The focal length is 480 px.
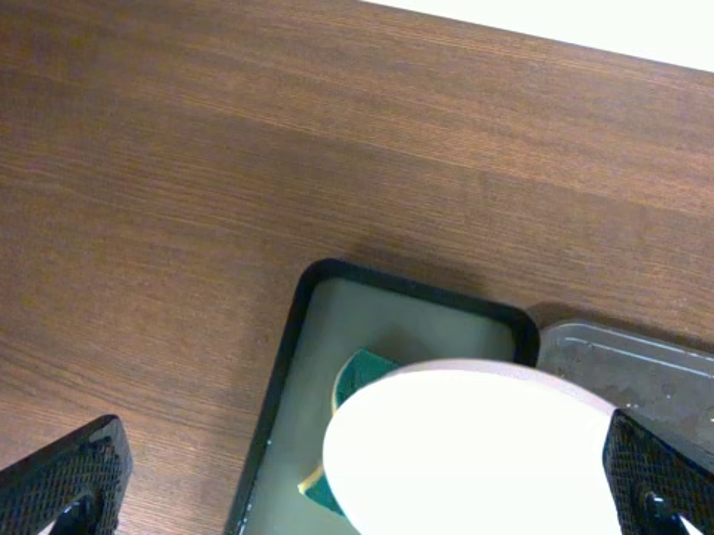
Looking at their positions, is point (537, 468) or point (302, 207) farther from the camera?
point (302, 207)

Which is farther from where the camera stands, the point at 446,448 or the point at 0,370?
the point at 0,370

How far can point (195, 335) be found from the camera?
407 mm

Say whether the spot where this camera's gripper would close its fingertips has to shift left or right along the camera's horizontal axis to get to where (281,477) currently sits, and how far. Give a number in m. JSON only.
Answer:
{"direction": "left", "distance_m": 0.060}

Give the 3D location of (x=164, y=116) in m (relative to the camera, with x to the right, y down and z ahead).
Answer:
(-0.179, -0.140, 0.453)

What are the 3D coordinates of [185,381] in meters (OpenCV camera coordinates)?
(-0.140, 0.093, 0.399)

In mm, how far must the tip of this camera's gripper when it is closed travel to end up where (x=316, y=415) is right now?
304

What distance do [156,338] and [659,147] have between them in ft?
1.574

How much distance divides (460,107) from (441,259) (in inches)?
5.83

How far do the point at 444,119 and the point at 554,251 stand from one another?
15.7cm

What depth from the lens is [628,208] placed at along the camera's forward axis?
425 mm

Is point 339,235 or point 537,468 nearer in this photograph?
point 537,468

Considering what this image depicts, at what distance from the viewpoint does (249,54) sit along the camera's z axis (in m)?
0.466

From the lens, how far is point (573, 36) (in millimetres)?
458

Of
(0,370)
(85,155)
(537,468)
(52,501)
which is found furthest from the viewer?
(85,155)

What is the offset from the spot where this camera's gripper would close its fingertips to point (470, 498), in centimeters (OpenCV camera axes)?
(5.3, 7.8, 13.6)

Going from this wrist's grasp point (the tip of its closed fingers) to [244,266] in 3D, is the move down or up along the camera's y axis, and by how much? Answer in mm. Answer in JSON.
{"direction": "up", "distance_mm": 35}

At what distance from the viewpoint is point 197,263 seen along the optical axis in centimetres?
42.0

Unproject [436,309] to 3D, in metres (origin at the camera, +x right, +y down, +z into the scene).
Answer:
(0.066, 0.035, 0.401)

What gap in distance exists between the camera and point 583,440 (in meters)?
0.197

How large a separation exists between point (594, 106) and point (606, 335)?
0.216m

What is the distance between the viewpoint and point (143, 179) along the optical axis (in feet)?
1.441

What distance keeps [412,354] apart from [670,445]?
32.0 cm

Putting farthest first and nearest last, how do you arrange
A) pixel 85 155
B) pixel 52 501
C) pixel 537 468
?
pixel 85 155
pixel 537 468
pixel 52 501

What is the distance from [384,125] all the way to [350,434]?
0.303 m

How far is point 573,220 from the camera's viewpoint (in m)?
0.423

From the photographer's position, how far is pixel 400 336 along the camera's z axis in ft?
1.304
